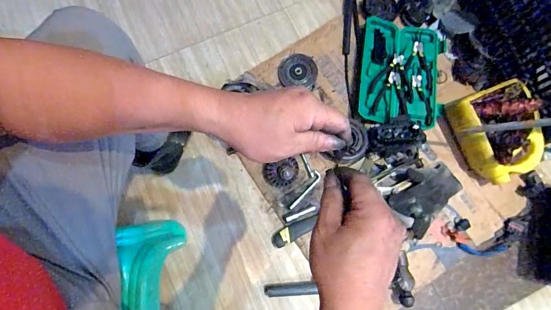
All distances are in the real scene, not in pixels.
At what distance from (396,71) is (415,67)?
0.063 meters

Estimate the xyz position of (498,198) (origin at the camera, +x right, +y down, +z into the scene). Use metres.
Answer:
(0.561, 0.109, 0.817)

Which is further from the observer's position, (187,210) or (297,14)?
(297,14)

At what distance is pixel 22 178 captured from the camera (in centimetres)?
37.7

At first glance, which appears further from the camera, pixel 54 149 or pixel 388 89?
pixel 388 89

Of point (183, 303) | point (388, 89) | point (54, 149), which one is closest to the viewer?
point (54, 149)

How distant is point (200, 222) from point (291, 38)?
0.565m

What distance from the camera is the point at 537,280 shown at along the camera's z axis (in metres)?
0.768

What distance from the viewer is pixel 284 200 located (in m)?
0.801

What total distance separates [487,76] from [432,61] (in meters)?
0.142

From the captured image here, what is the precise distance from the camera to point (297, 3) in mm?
945

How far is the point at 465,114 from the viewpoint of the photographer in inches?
30.32

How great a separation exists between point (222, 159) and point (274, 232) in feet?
0.736

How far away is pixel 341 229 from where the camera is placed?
0.868 feet

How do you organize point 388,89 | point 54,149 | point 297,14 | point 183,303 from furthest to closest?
point 297,14, point 388,89, point 183,303, point 54,149

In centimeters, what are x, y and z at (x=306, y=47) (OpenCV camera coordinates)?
(8.7, -30.1, 90.9)

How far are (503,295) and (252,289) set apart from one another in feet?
1.975

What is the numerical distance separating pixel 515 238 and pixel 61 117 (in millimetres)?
958

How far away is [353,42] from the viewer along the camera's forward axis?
909 millimetres

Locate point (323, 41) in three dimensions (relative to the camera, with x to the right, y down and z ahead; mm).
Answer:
(135, -318, 913)

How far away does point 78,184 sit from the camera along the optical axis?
1.330ft

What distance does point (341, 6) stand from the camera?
0.955 meters
